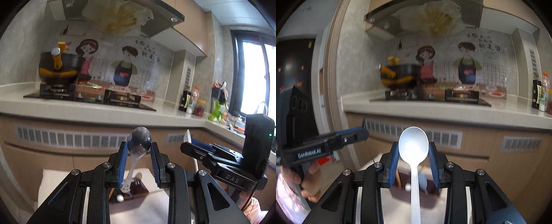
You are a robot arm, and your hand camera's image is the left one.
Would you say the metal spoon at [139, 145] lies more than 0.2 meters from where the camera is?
no
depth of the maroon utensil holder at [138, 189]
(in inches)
about 12.8 inches
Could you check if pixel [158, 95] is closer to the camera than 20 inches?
no
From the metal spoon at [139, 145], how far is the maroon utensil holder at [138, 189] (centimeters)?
about 30.3 centimeters
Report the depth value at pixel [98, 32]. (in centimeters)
about 68.1 centimeters
